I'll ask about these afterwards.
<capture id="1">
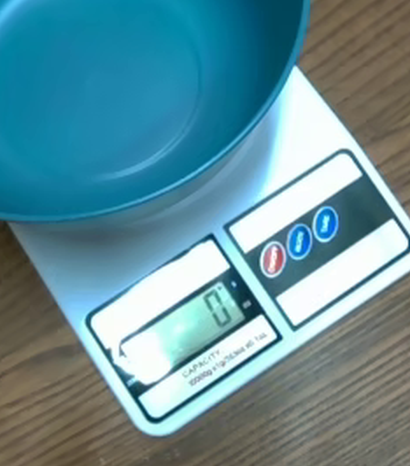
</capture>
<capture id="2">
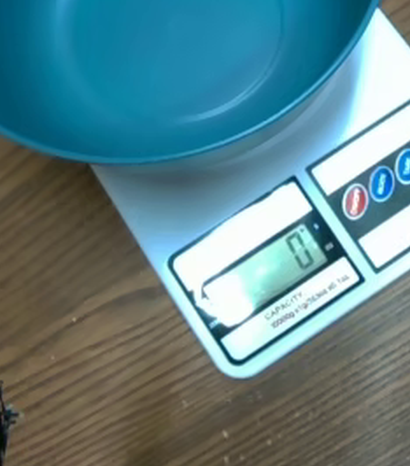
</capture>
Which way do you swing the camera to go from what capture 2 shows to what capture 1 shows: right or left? right
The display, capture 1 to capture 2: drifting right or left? right
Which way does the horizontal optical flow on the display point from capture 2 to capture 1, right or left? left
